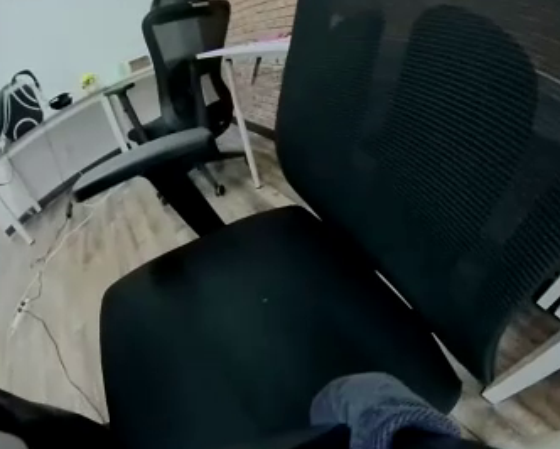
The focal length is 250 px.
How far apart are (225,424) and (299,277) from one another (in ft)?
0.76

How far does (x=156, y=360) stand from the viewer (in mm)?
345

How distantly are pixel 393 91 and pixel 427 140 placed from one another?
0.06 m

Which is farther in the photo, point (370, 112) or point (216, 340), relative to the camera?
point (216, 340)

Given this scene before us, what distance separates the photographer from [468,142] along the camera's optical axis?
152mm

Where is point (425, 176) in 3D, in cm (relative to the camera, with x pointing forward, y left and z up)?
(19.2, -11.4, 4.6)

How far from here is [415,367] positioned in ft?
0.79

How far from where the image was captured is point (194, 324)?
1.227ft

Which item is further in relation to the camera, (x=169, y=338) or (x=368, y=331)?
(x=169, y=338)

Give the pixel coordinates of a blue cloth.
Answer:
(361,424)

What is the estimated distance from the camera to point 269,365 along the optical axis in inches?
11.64

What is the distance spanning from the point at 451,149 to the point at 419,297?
0.15 m

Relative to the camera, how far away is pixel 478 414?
1.426ft

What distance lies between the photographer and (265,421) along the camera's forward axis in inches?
9.56

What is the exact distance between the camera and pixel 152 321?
1.309 feet

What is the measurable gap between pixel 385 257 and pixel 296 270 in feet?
0.56

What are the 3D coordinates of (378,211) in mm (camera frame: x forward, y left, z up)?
(258, -100, 17)

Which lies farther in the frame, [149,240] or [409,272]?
[149,240]
